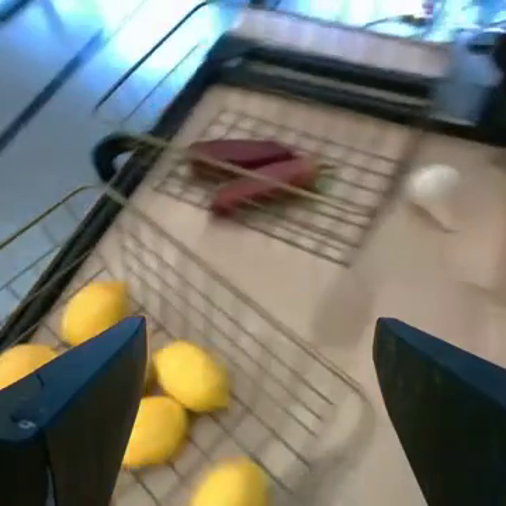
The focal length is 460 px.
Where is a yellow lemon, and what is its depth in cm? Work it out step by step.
Position in the image: (96, 309)
Edges: (62, 327), (125, 290)
Size in pixels = √((125 - 62)² + (327 - 290)²) = 73 px
Physical size ≈ 6.8 cm
Distance = focal length × physical size / size in pixels = 460 × 6.8 / 73 = 42.8 cm
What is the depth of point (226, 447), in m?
0.377
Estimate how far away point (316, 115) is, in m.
0.576
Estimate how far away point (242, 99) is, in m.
0.609
